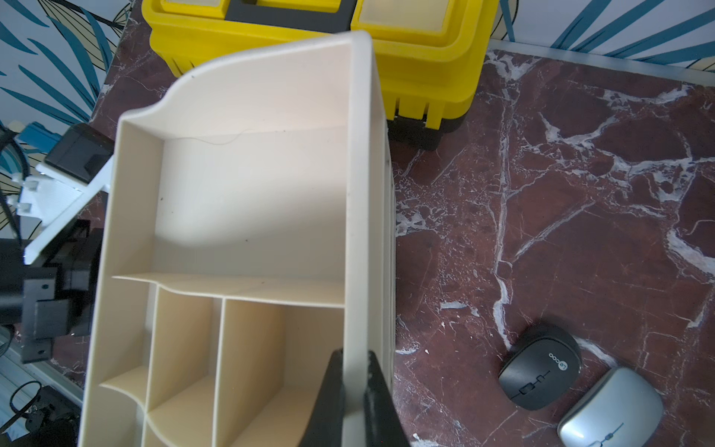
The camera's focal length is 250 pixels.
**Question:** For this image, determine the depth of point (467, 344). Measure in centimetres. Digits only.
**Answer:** 32.9

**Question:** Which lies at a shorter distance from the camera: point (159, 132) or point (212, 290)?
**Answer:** point (212, 290)

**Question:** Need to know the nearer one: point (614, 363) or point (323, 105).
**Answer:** point (323, 105)

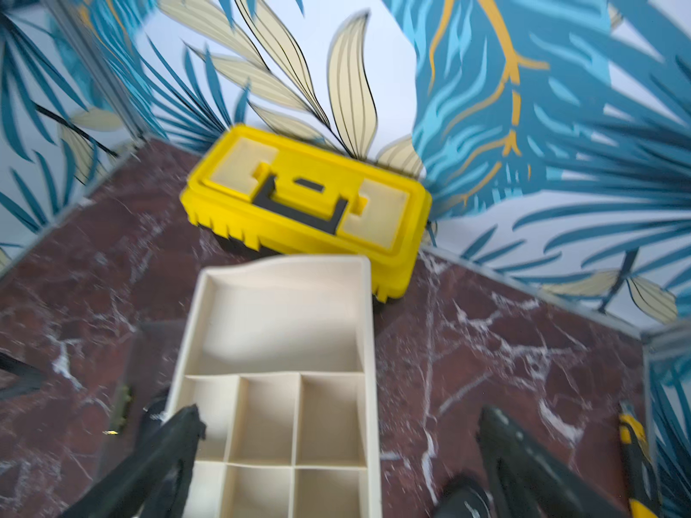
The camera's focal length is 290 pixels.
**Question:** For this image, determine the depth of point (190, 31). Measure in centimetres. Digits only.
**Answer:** 46.6

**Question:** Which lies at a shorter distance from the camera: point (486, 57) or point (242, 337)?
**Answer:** point (242, 337)

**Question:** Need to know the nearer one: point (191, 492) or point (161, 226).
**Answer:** point (191, 492)

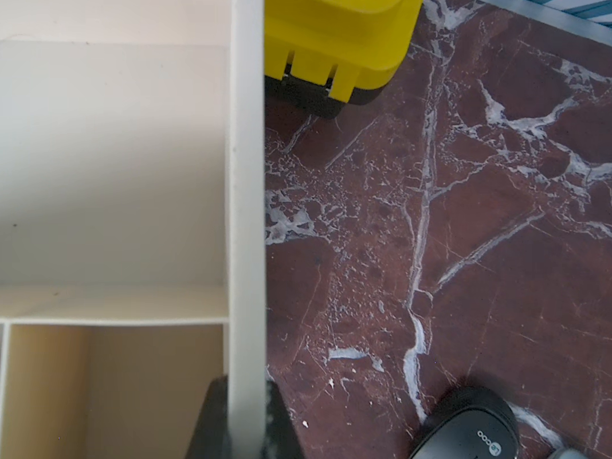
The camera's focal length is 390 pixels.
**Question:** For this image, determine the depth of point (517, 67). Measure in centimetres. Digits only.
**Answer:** 39.8

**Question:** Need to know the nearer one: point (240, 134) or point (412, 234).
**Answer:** point (240, 134)

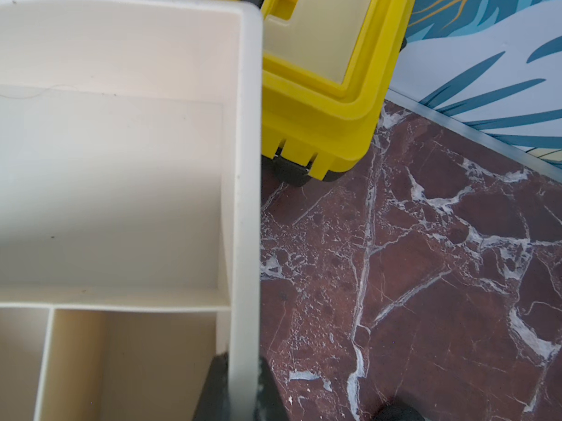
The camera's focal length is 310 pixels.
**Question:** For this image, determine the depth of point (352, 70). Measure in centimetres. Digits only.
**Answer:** 22.9

